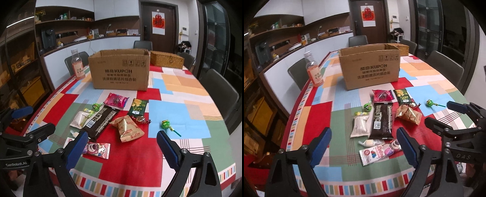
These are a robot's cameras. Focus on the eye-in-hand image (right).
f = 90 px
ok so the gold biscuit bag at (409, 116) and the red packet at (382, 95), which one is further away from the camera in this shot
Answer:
red packet
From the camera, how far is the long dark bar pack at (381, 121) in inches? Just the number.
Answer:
9.7
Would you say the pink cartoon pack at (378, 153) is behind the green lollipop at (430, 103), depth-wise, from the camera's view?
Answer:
nope
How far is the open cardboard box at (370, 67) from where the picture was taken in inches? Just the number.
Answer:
12.6
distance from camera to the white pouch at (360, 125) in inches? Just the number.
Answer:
9.2
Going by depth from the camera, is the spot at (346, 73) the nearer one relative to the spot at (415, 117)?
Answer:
nope
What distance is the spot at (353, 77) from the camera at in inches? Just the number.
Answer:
13.4
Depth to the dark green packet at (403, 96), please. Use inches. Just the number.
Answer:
12.2
